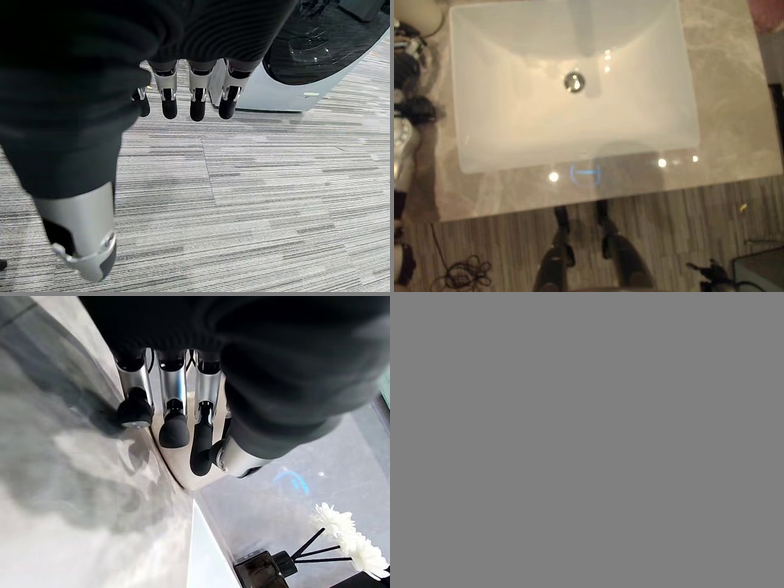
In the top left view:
For this image, is the camera closer to the point at (280, 240) or not, when compared with the point at (167, 270)?

nope

How far away does the point at (51, 239) sit from the point where this was shot, in m?

0.055

Measure how far the point at (217, 225) and the point at (70, 127) are from each other. (in m)

0.633

Compared with the point at (318, 166), is the point at (132, 236) closer to the camera?

yep

Checking: how far is the point at (51, 239) from the point at (167, 270), in m?

0.548

I want to know how far the point at (217, 225) is from the camera. (in m)

0.618

